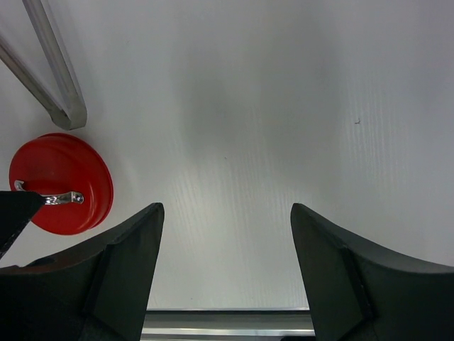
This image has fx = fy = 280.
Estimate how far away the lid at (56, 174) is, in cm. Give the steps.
Real span ≈ 10.4 cm
Opposite edges: (34, 139), (92, 228)
Span in the image = √((92 − 34)² + (228 − 139)²) = 106 px
Depth = focal length × real span ÷ span in the image = 280 × 10.4 ÷ 106 = 27.5 cm
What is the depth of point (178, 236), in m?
0.293
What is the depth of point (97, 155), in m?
0.278
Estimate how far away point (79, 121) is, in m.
0.266
